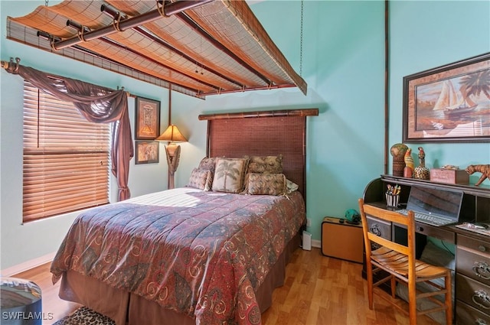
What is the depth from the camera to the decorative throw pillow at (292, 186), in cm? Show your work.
Opposite edges: (288, 179), (288, 193)
Actual size across the line of sight ~ 20.2 cm
Apparent size = 193 - 179 = 14 px
Focal length ~ 220 px
Distance from the camera = focal length * actual size / apparent size = 220 * 20.2 / 14 = 317.4 cm
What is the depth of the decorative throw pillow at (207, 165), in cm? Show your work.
Opposite edges: (198, 166), (215, 166)
Actual size across the line of sight ~ 27.0 cm
Apparent size = 215 - 198 = 17 px
Distance from the camera = focal length * actual size / apparent size = 220 * 27.0 / 17 = 349.4 cm
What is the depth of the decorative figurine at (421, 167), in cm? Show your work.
Opposite edges: (421, 146), (421, 179)
Actual size across the line of sight ~ 31.6 cm
Apparent size = 179 - 146 = 33 px
Distance from the camera = focal length * actual size / apparent size = 220 * 31.6 / 33 = 210.7 cm
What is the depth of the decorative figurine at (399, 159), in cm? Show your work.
Opposite edges: (400, 143), (394, 176)
Actual size across the line of sight ~ 35.8 cm
Apparent size = sqrt((400 - 394)**2 + (176 - 143)**2) = 34 px
Distance from the camera = focal length * actual size / apparent size = 220 * 35.8 / 34 = 231.6 cm
